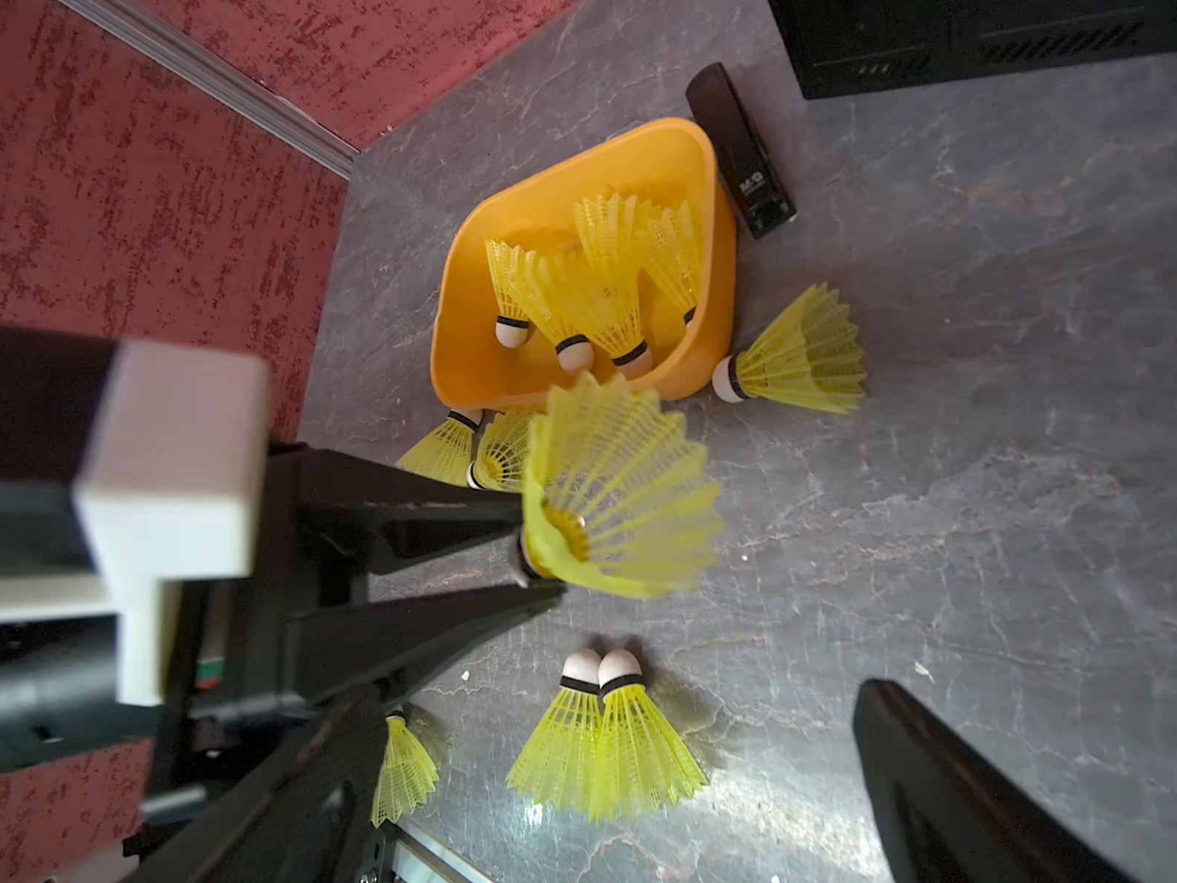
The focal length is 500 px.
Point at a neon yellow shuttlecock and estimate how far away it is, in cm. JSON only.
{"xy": [800, 366], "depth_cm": 24.0}
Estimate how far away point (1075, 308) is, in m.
0.226
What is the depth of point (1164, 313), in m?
0.209
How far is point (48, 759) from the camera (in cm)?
13.7
